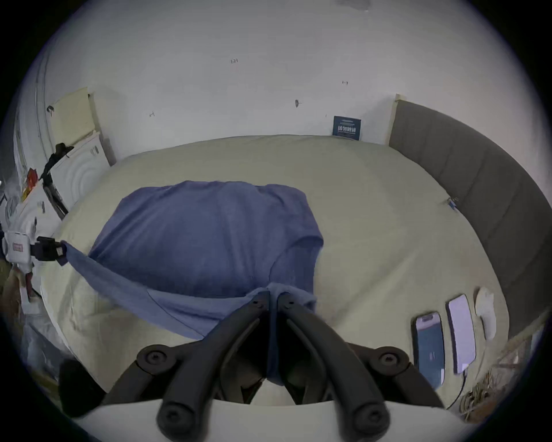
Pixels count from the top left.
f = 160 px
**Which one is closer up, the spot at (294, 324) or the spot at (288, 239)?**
The spot at (294, 324).

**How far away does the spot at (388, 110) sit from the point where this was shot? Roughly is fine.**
693 millimetres.

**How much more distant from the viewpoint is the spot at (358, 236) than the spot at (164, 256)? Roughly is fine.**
40 millimetres.

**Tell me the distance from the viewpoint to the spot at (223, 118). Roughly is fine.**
822 millimetres.

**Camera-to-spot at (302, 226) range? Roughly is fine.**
303 millimetres.

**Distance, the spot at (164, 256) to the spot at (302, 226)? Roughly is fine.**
273 millimetres.

